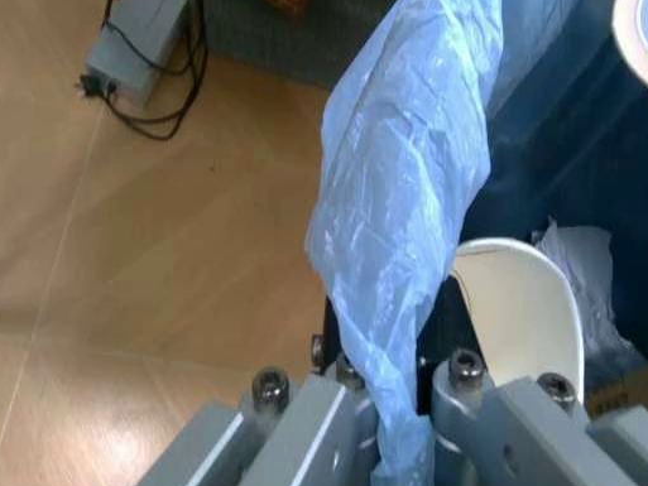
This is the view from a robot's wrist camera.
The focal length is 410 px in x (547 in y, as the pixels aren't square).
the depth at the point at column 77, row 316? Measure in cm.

~83.5 cm

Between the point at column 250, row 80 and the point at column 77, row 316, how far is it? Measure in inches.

~22.6 in

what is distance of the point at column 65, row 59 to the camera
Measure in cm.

~100.8 cm

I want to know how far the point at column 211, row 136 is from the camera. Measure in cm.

~101.6 cm

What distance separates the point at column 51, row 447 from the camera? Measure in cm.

~75.6 cm

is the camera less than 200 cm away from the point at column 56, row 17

yep

